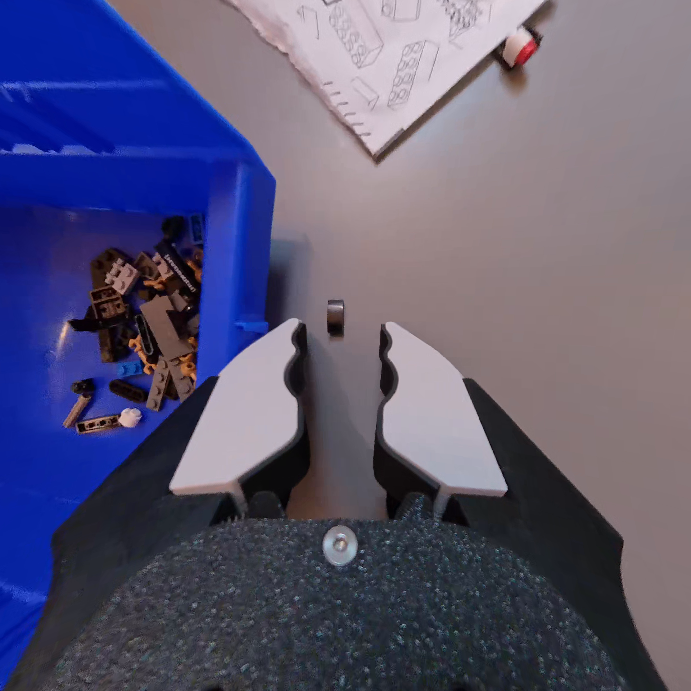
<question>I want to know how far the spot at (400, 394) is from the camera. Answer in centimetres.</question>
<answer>approximately 8.5 cm</answer>
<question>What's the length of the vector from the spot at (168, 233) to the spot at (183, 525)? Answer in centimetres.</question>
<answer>approximately 15.3 cm</answer>
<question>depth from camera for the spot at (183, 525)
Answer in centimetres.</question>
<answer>approximately 5.4 cm</answer>
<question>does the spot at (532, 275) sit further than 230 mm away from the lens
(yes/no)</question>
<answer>no</answer>
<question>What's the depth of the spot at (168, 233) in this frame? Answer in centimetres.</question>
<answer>approximately 15.6 cm</answer>
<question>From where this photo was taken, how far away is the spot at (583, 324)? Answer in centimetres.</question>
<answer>approximately 13.2 cm</answer>
